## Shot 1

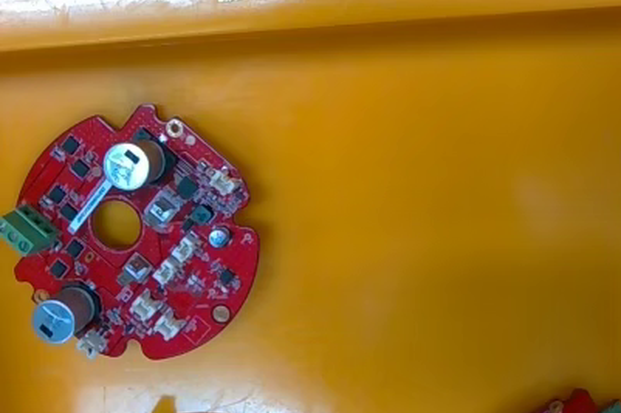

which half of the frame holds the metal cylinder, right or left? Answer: left
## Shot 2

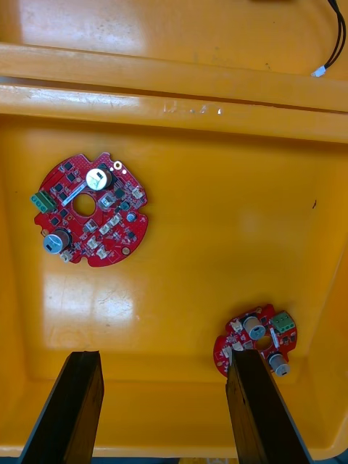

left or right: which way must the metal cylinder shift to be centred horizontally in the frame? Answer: left
